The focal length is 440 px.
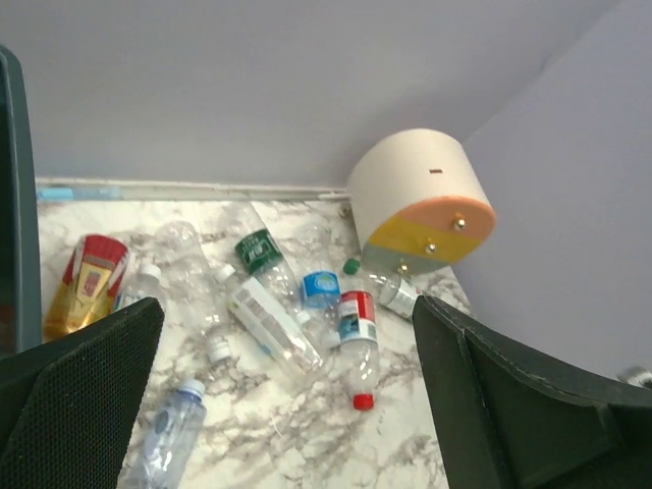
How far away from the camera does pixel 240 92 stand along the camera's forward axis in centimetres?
64.3

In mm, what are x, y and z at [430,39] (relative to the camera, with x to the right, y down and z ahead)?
(164, -324, 705)

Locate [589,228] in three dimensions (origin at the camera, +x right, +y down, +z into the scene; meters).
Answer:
(0.507, -0.030, 0.868)

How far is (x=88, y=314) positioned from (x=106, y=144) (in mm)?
261

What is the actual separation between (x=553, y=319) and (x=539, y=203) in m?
0.24

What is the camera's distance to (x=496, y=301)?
1019 mm

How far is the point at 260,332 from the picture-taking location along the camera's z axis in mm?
643

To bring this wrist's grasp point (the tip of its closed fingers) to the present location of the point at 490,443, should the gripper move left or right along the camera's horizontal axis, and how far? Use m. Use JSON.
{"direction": "right", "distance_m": 0.048}

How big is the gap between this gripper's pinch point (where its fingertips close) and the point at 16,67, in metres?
0.28

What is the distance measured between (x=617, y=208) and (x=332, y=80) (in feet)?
1.89

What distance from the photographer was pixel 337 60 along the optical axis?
2.186 ft

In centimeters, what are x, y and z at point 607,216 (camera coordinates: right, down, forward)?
(52.6, -5.2, 84.3)

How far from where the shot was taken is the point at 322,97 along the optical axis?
0.72m

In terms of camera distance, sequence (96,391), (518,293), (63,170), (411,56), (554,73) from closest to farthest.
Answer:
1. (96,391)
2. (63,170)
3. (411,56)
4. (554,73)
5. (518,293)

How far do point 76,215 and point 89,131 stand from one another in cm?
12.3

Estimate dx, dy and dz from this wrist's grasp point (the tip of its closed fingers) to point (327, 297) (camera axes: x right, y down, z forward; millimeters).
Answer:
(15, 69, 586)

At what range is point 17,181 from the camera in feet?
0.82

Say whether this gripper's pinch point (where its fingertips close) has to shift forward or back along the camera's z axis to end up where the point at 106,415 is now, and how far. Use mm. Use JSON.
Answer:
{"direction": "back", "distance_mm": 42}

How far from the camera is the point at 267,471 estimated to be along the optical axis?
1.901 ft

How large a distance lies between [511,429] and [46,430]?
0.289 ft

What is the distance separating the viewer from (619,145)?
2.702 feet

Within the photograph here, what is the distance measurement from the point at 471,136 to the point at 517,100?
0.398 feet

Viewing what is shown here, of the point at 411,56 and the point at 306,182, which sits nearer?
the point at 411,56

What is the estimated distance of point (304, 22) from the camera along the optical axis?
1.908 feet

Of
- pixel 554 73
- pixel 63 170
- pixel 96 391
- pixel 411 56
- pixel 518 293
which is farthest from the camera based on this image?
pixel 518 293

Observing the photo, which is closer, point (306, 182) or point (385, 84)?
point (385, 84)

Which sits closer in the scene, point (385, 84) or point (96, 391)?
point (96, 391)
